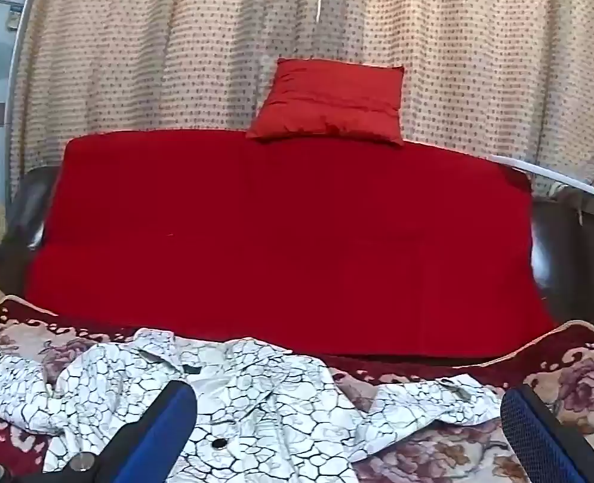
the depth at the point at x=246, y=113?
about 113.6 cm
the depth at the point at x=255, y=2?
about 102.7 cm
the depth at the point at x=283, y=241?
about 84.7 cm
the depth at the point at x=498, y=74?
about 98.6 cm
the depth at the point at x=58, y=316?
about 78.5 cm
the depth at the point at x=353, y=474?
about 37.1 cm
